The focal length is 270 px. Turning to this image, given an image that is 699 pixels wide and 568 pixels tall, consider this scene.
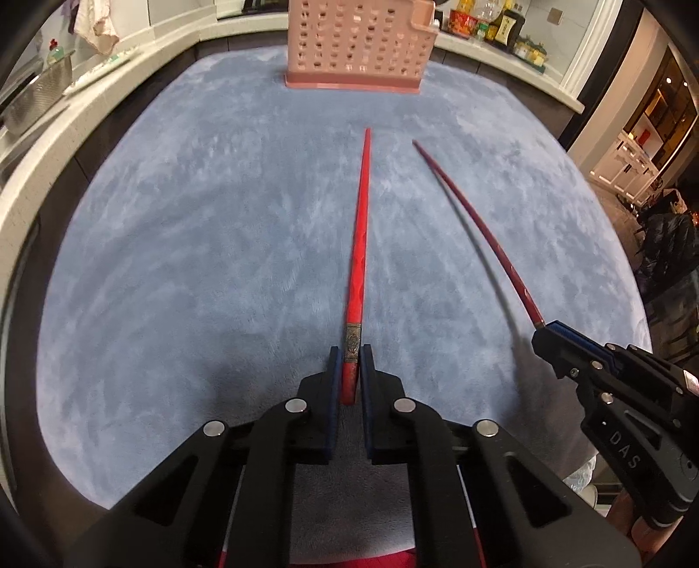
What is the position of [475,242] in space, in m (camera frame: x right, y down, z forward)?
(0.097, -0.032, 0.189)

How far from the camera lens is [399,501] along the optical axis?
0.109m

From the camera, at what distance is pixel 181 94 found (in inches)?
9.91

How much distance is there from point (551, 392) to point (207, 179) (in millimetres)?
311

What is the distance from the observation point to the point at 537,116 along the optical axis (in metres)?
0.673

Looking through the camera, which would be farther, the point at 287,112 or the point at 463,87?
the point at 463,87

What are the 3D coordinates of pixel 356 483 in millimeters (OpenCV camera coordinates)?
(3, 105, 112)

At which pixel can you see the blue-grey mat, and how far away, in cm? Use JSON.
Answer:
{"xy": [197, 261], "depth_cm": 15.3}

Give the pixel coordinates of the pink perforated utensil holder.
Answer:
[359, 46]

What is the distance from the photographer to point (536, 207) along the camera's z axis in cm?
22.5

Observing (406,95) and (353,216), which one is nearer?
(353,216)

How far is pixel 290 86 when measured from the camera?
26.6 centimetres

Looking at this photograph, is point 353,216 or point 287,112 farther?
point 287,112

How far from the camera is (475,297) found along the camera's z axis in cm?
16.8

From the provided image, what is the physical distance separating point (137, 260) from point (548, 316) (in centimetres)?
31.1

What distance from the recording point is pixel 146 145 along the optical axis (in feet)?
0.657

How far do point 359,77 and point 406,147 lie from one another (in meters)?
0.143

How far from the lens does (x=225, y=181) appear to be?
0.604 feet

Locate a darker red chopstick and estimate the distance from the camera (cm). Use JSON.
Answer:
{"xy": [486, 232], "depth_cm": 18.4}

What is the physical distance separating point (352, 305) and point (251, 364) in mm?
64

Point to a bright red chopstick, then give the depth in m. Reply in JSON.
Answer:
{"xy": [359, 244], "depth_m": 0.169}
